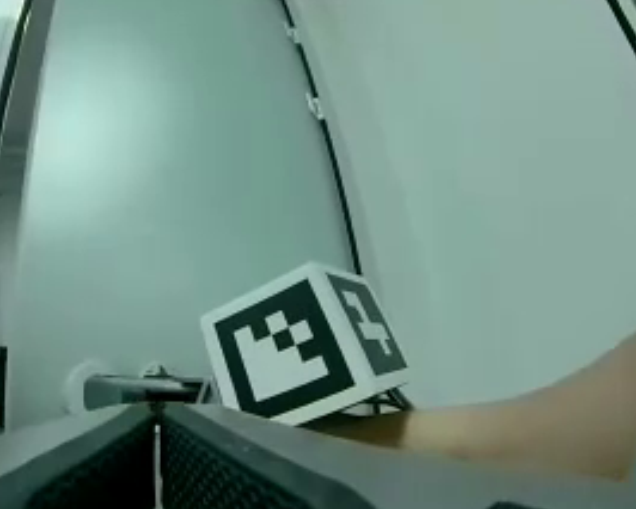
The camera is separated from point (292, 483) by 7.2 cm.
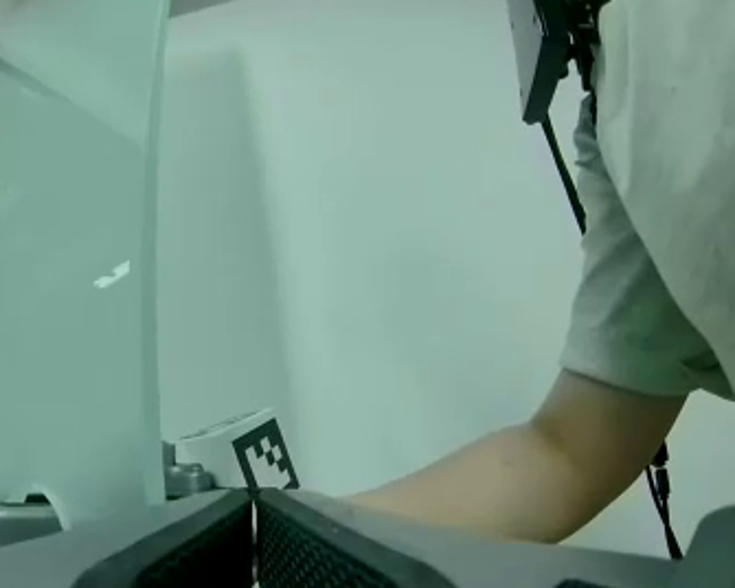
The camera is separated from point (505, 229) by 66.6 cm.
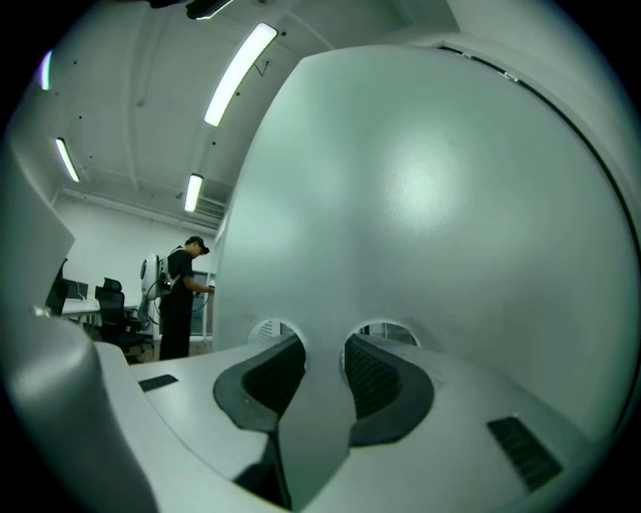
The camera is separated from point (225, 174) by 278.4 cm.
